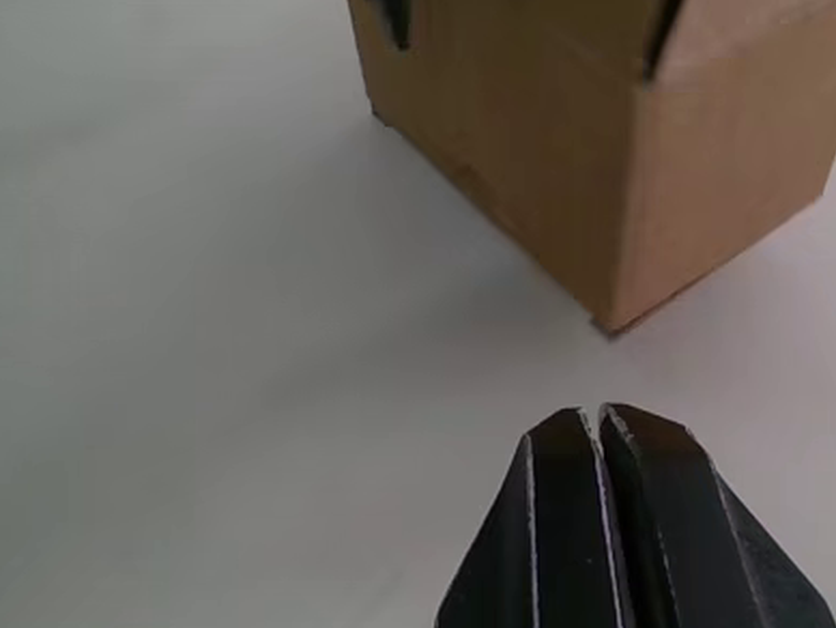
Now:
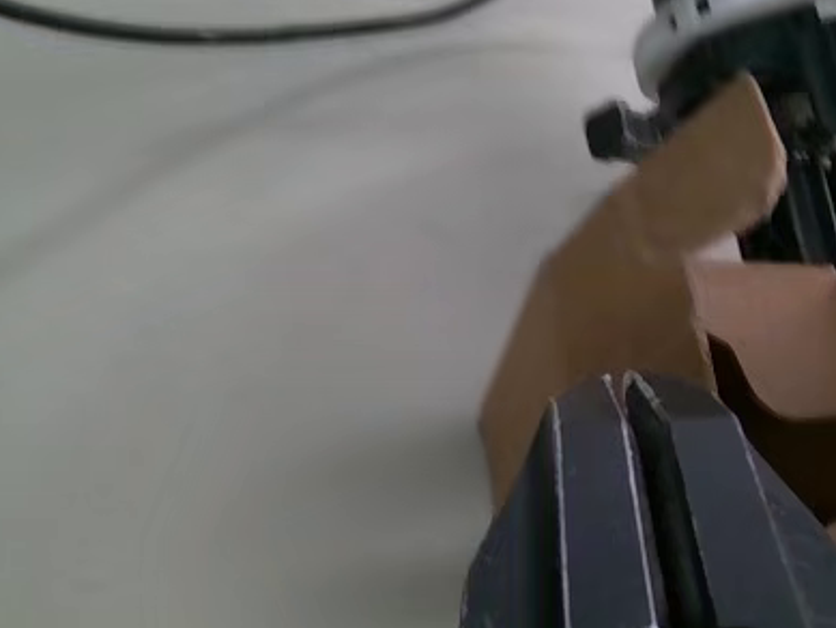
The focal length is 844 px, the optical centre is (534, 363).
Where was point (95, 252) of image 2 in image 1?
out of view
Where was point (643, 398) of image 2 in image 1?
on the gripper
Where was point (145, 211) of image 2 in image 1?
out of view
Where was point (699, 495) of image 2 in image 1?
on the gripper
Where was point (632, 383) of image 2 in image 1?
on the gripper
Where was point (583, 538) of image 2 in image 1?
on the gripper
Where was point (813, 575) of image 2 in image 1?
on the gripper
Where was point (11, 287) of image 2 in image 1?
out of view
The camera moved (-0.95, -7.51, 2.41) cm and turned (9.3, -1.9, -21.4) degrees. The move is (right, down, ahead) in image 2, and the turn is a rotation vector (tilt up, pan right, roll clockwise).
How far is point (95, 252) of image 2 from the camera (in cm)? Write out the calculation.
Same point in image 1: out of view, so can't triangulate
Depth by eye ~ 22.1 cm
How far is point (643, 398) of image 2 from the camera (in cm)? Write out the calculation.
Same point in image 1: it moves with the camera, so can't triangulate
Depth by eye ~ 8.2 cm
